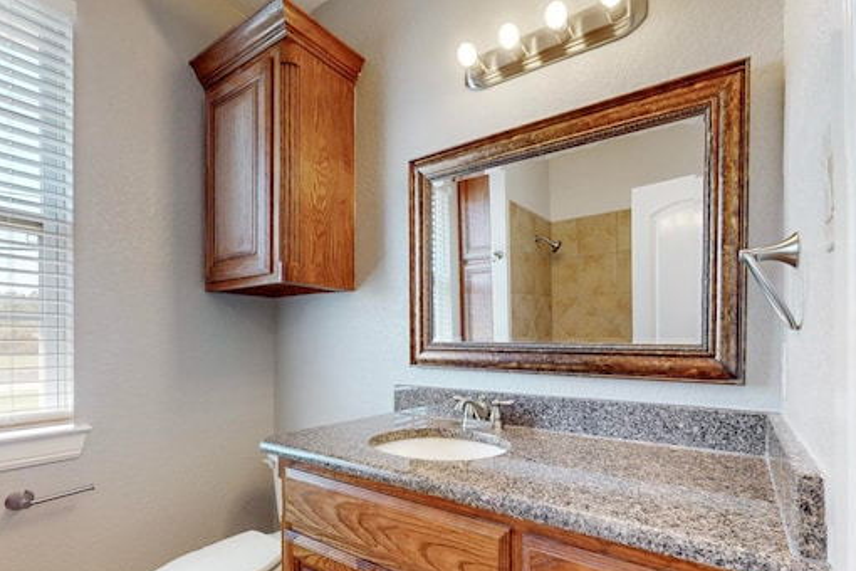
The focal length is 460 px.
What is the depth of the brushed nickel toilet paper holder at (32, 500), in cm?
144.1
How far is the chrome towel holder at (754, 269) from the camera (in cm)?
77.1
